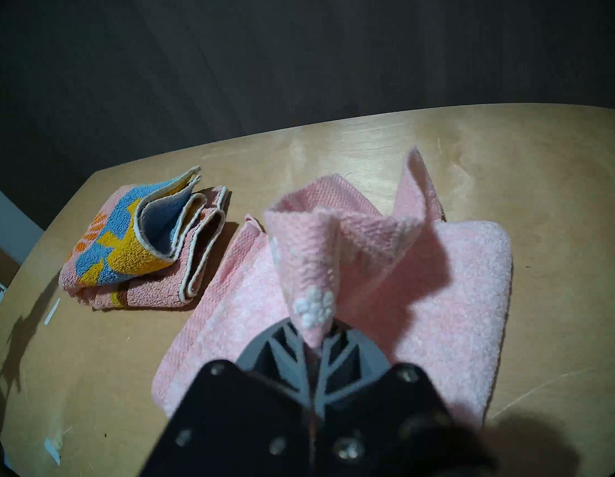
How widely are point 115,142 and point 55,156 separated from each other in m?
0.780

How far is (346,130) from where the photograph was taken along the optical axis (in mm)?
345

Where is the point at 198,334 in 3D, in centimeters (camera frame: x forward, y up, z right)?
(21.2, -7.7, -8.9)

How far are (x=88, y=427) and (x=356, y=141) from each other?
415mm

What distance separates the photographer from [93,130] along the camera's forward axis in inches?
52.41

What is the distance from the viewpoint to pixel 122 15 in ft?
2.576

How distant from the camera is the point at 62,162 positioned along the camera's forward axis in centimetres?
167.9

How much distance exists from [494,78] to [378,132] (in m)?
0.630

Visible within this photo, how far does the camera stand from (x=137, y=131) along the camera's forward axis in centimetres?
126.0

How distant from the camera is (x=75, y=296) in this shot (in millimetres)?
282

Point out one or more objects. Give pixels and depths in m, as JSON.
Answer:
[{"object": "sunflower towel", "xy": [142, 246], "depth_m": 0.226}, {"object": "pale pink towel", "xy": [461, 275], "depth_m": 0.166}]

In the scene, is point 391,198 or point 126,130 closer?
point 391,198

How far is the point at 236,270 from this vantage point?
24.4cm

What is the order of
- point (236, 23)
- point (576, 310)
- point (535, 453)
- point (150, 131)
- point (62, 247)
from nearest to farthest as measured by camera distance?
point (535, 453) → point (576, 310) → point (62, 247) → point (236, 23) → point (150, 131)

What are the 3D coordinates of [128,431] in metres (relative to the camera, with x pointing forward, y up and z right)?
(0.189, -0.160, -0.149)

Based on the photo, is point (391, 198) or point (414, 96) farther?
point (414, 96)

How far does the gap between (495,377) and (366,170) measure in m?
0.217

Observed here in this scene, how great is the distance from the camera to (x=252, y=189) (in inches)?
13.15
